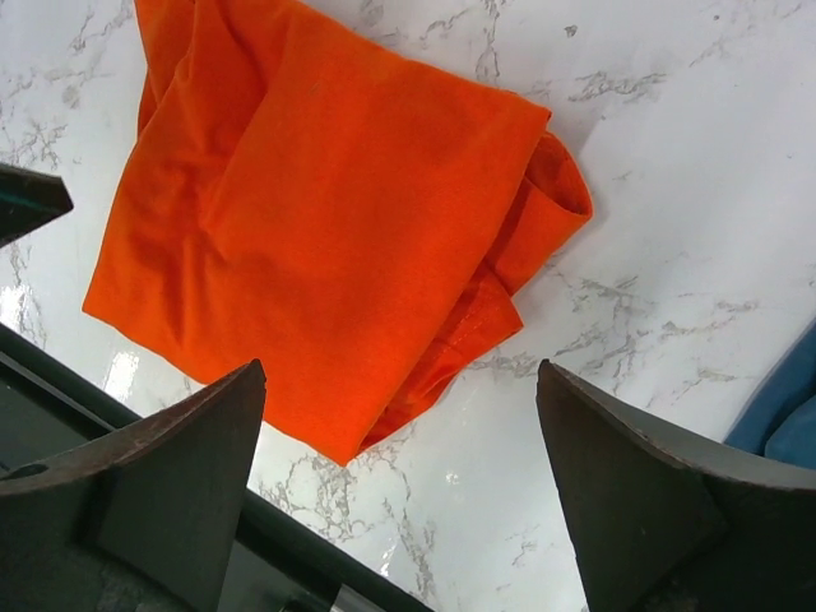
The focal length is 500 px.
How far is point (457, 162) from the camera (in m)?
0.209
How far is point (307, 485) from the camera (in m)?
0.305
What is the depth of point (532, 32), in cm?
22.8
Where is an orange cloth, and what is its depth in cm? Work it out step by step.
Position in the image: (335, 211)
Edge pixels: (132, 153), (518, 317)
Size in the image = √((518 - 132)² + (317 - 153)²) = 419 px
Actual size ≈ 20.5 cm
Depth = focal length × actual size / size in the image = 500 × 20.5 / 419 = 24.5 cm
